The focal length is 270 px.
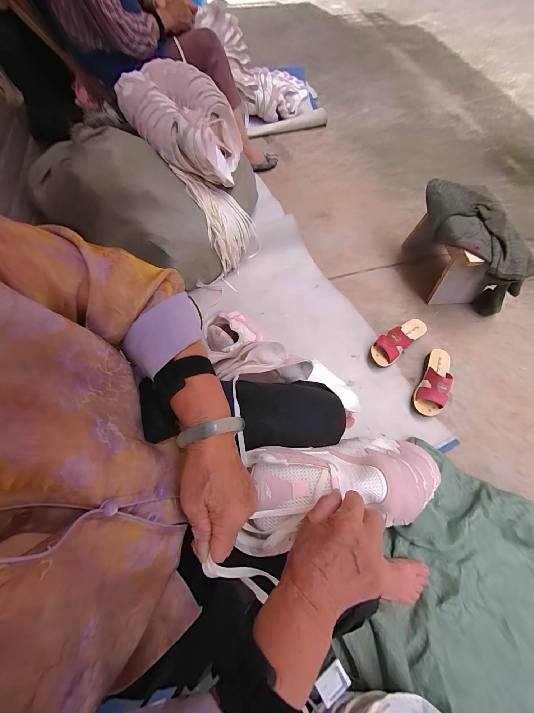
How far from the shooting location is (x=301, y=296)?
0.985 metres

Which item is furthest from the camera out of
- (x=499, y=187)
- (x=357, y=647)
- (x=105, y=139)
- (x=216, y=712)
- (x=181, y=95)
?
(x=499, y=187)

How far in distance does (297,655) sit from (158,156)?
113.1 cm

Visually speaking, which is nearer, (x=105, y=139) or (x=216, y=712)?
(x=216, y=712)

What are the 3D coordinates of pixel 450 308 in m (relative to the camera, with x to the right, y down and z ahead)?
(0.657, -0.172, 0.954)

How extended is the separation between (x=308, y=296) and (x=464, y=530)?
793mm

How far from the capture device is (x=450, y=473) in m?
0.707

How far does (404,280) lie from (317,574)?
1032 millimetres

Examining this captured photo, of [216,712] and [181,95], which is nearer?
[216,712]

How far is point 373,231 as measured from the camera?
1.128m

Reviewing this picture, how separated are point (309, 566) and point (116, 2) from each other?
1.396m

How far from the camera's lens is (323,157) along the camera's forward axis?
1.330m

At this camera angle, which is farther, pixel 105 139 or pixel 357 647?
pixel 105 139

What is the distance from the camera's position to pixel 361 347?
882mm

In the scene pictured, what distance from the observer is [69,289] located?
0.724 ft

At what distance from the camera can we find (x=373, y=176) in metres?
1.296

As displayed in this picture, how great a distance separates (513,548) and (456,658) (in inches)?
11.16

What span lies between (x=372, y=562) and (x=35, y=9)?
1.600m

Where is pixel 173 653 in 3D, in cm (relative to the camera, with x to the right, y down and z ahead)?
(-11.3, 36.1, 32.4)

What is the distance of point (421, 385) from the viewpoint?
82.2 centimetres

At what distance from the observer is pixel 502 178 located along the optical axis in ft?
4.202

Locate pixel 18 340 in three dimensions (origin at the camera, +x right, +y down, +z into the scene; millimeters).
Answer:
(-166, -11, 178)

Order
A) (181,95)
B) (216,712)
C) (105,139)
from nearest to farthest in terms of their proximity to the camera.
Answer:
(216,712) < (105,139) < (181,95)
